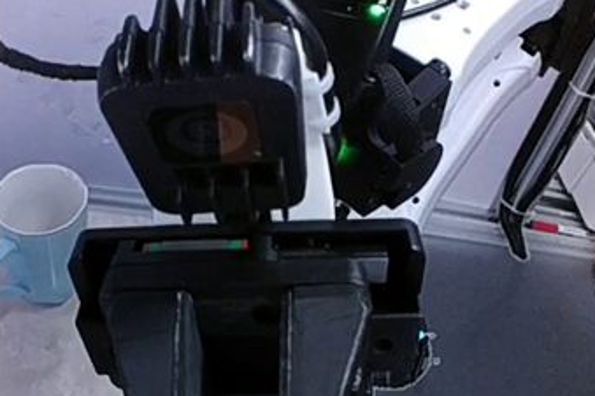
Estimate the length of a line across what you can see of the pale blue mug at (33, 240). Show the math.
True span ≈ 12.0 cm
Edges: (26, 300), (44, 165)
Apparent span = √((44 − 26)² + (300 − 165)²) = 136 px
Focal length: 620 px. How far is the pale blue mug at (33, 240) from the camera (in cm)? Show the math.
Depth = focal length × true span / apparent span = 620 × 12.0 / 136 = 54.7 cm
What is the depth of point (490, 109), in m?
0.42
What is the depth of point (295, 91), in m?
0.10
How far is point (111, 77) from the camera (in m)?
0.10
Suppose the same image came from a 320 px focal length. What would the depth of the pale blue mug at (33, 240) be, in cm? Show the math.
Depth = focal length × true span / apparent span = 320 × 12.0 / 136 = 28.2 cm
